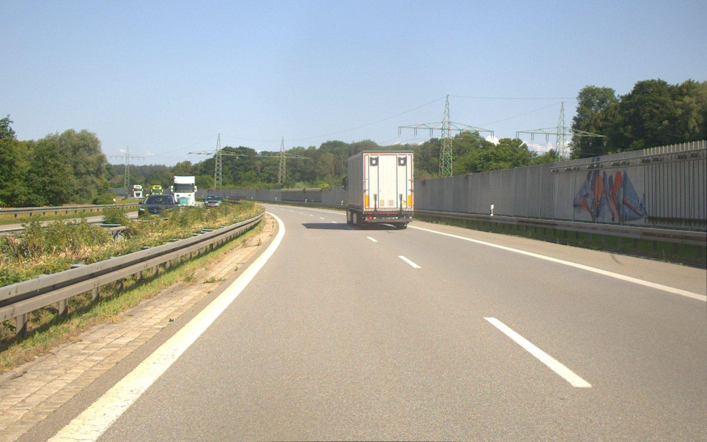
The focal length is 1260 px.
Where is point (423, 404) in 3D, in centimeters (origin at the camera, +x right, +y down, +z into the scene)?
(54, 138, 933)

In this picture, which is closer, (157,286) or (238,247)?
(157,286)

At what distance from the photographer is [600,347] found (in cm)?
1284

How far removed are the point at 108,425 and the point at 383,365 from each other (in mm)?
3649

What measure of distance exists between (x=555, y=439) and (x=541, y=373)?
3.03 m

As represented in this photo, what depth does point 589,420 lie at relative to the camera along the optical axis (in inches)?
340

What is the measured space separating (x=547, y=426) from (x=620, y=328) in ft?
21.4

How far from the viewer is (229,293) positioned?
19854 mm

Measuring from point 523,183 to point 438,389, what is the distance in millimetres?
58052

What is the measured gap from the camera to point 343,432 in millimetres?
8189

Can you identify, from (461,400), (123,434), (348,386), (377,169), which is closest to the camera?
(123,434)

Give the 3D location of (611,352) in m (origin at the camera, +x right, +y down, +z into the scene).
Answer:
(2.57, 1.33, 12.46)

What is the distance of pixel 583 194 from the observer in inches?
2080

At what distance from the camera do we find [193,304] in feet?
60.1

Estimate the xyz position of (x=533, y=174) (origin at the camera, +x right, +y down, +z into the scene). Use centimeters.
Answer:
(931, -215, 6451)

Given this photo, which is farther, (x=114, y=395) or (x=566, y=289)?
(x=566, y=289)

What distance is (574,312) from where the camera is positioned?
16798 mm

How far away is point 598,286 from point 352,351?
10.3m

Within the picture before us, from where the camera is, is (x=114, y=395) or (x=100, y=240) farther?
(x=100, y=240)

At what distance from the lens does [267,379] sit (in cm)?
1057

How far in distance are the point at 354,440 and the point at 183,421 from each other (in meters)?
1.32

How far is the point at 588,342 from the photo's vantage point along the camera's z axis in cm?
1331

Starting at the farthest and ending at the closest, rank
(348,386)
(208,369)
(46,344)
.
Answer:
(46,344), (208,369), (348,386)
